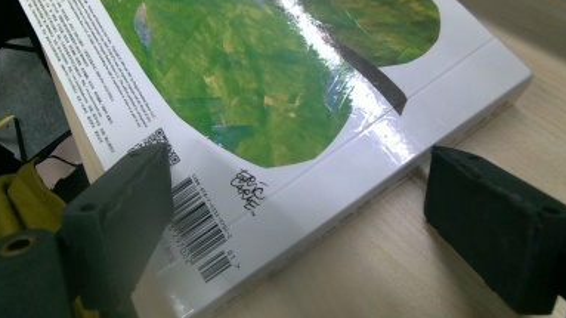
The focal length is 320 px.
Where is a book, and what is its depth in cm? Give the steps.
Pixel: (299, 71)
Opposite edges: (94, 145), (457, 2)
Apparent size = sqrt((457 - 94)^2 + (145 - 2)^2) = 390 px
Physical size: about 12.8 cm
Depth = focal length * physical size / apparent size = 320 * 12.8 / 390 = 10.5 cm
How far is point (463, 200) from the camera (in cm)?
7.2
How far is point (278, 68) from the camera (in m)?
0.104
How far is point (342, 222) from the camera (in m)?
0.105
